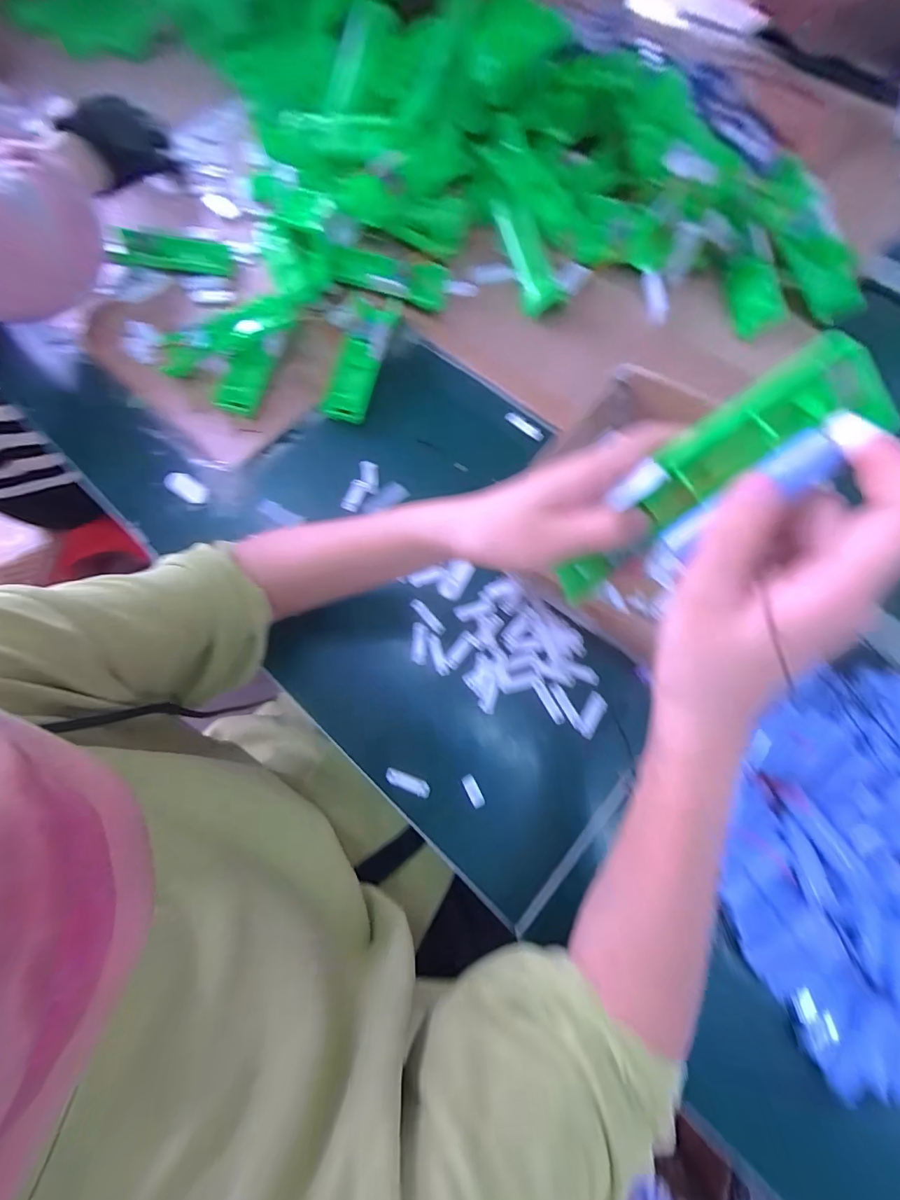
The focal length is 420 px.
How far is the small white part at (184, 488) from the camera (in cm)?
46.1
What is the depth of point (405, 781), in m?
0.37
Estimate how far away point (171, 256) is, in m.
0.54
